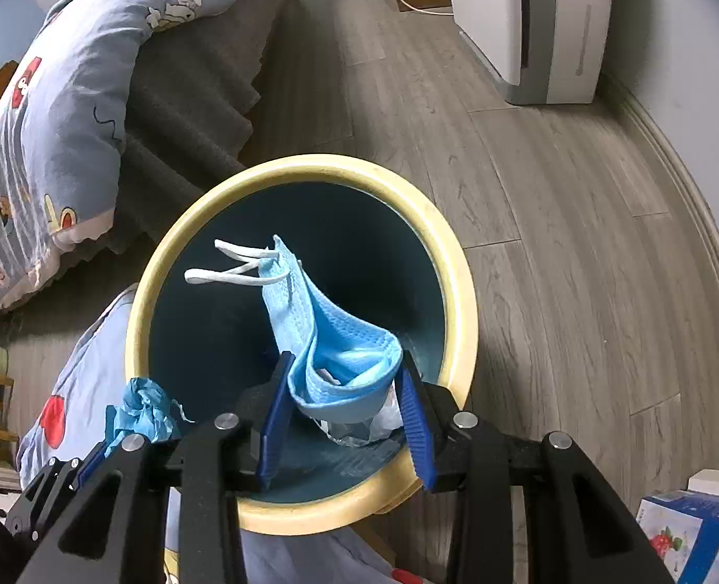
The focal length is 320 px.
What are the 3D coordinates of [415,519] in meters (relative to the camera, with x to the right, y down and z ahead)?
(0.077, 0.300, 0.338)

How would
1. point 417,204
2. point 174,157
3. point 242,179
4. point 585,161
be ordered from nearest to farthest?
point 417,204 → point 242,179 → point 174,157 → point 585,161

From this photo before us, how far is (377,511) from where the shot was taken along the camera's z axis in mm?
132

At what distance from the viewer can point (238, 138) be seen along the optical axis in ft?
1.478

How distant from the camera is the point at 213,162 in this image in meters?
0.359

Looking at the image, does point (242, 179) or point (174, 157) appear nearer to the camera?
point (242, 179)

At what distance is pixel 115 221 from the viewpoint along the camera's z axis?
369 mm

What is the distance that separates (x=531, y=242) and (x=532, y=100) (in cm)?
34.6

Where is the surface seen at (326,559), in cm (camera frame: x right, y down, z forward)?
(-2.5, 22.6, 19.8)

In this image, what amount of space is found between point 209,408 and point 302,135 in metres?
0.587

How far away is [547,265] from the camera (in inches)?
16.17

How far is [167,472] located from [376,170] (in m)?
0.199

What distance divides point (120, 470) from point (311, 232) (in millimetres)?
245

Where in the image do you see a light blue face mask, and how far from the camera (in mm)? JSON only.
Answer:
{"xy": [319, 338], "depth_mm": 115}

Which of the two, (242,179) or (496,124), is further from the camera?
(496,124)

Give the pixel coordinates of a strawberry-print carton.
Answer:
[698,537]

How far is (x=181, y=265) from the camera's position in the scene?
0.798ft

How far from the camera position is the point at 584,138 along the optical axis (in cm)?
46.1

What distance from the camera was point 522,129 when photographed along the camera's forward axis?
50.1cm
